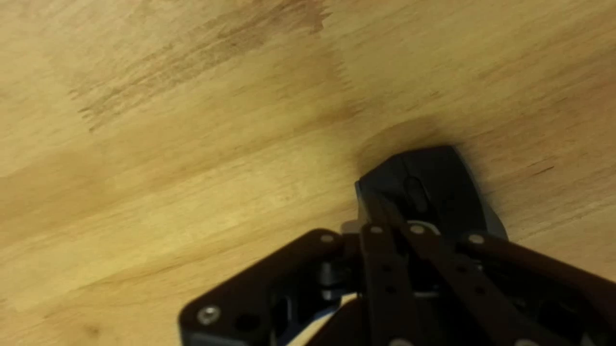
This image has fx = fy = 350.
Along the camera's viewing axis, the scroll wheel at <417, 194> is 173 mm out.
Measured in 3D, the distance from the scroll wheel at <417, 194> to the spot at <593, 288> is 84 mm.
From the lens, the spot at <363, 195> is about 159 mm away.
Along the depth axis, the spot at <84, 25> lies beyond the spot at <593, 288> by 71 mm.
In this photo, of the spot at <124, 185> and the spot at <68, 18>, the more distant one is the spot at <124, 185>.
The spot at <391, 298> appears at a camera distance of 85 mm.
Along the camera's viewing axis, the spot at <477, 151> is 191 mm out.
